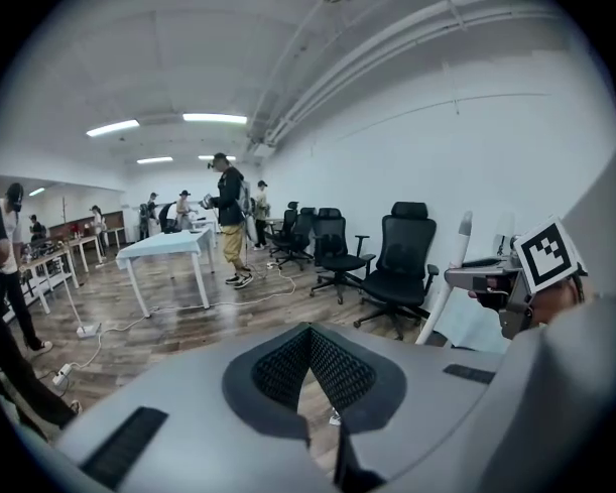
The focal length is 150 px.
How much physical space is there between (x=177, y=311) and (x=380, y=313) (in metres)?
2.085

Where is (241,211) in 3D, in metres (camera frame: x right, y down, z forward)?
(-0.797, -0.426, 1.723)

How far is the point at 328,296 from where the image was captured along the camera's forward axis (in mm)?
1779

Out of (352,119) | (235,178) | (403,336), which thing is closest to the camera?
(403,336)

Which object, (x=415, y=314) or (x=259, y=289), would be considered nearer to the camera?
(x=415, y=314)

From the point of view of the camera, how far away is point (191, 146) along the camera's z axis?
12.725 ft

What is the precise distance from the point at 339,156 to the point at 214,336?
2774mm

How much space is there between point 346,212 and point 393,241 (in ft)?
3.229

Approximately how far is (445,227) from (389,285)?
751 mm

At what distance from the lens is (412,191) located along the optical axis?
4.365 ft

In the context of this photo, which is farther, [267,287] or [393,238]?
[267,287]

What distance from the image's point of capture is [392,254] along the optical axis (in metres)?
1.385

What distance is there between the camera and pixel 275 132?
2928 mm

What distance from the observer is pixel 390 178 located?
1529mm

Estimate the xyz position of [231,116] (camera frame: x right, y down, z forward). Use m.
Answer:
(-1.430, -2.443, 2.165)

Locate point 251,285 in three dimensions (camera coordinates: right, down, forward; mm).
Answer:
(-769, 537, 1975)

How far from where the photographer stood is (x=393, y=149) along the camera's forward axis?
1422mm

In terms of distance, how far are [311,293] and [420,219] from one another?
1432 mm

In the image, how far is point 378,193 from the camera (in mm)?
1698

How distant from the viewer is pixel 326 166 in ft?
8.162

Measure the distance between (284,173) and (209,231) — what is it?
276.8 cm

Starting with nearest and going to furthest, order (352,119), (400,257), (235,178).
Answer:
1. (400,257)
2. (235,178)
3. (352,119)

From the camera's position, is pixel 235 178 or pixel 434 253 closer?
pixel 434 253
